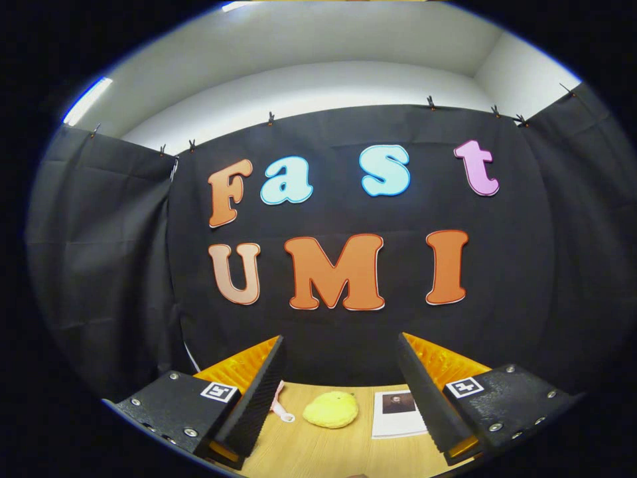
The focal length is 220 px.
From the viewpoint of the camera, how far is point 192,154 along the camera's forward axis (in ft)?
3.588

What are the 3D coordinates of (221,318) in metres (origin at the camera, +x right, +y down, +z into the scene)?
(-0.468, 0.424, 0.896)

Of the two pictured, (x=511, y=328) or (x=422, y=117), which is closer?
(x=511, y=328)

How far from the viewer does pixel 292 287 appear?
2.667 ft

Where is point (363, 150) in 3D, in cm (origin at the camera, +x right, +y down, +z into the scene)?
(17.4, -41.8, 81.0)

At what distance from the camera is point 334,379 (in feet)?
2.360

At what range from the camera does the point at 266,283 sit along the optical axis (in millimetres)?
844

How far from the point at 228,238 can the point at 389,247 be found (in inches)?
26.88

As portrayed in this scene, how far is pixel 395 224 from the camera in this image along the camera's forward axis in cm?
74.3

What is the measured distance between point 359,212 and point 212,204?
0.719 m

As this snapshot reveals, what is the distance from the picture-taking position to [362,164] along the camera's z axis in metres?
0.801

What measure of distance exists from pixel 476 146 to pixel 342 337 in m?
1.086

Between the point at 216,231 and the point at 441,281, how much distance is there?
0.985m

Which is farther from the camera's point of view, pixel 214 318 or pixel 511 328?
pixel 214 318

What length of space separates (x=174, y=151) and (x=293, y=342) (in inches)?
67.57

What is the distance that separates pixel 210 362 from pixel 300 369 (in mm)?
555

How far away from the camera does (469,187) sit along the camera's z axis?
0.683m

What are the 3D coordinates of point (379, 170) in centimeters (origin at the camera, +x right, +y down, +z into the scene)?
(22.9, -30.5, 78.2)

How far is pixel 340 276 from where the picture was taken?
30.17 inches

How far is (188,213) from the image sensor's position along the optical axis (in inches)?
40.54

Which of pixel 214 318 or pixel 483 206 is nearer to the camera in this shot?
pixel 483 206
